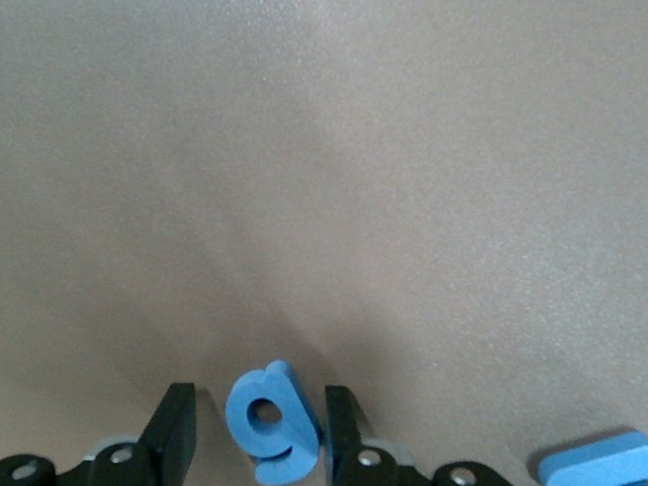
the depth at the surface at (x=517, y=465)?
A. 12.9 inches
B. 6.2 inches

B.

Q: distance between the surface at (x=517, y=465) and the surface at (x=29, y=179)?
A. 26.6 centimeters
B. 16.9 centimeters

B.

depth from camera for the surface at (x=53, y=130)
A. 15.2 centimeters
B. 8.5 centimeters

A.

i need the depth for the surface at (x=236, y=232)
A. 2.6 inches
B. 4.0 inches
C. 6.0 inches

C.

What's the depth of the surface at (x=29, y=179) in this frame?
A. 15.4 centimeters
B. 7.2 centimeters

A.

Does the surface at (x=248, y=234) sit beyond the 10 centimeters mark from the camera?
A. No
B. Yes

B.

